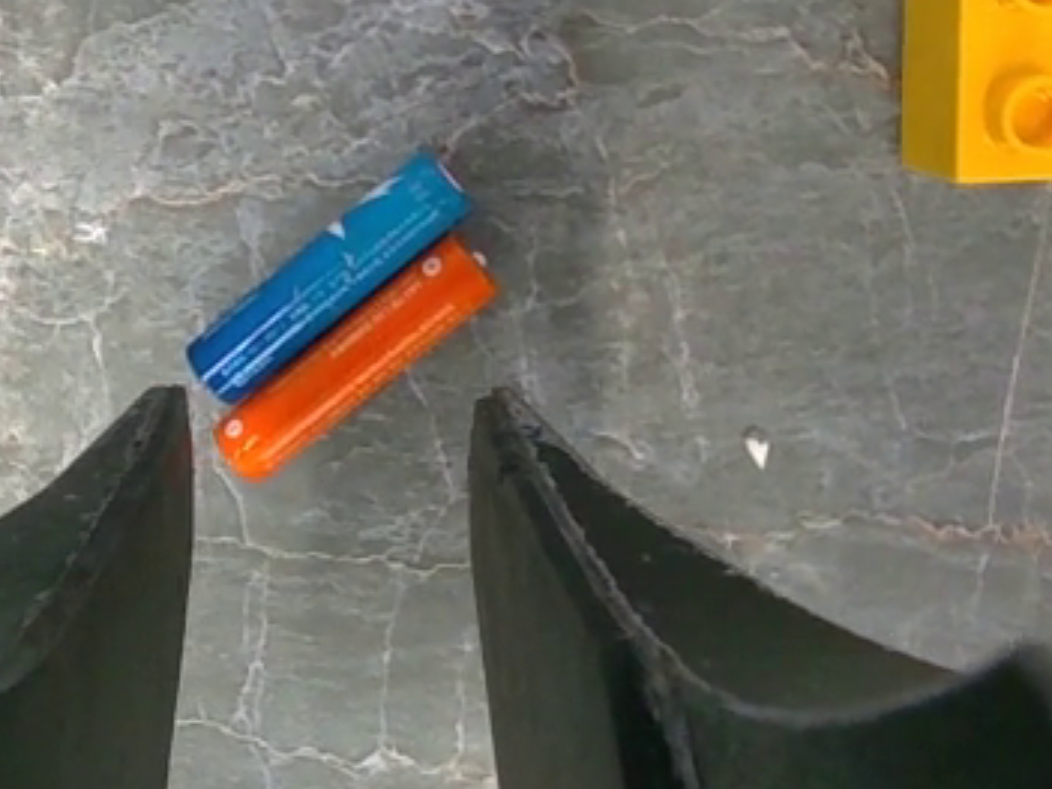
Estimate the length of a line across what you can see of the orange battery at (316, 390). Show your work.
Actual size ~ 4.3 cm
Edges: (227, 461), (478, 261)
Apparent size = sqrt((478 - 227)**2 + (461 - 261)**2) = 321 px
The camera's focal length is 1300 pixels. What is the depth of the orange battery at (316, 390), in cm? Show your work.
Depth = focal length * actual size / apparent size = 1300 * 4.3 / 321 = 17.4 cm
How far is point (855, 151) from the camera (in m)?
0.170
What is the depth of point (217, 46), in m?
0.173
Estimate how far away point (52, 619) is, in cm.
8.2
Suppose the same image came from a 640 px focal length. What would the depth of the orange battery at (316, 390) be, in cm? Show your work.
Depth = focal length * actual size / apparent size = 640 * 4.3 / 321 = 8.6 cm
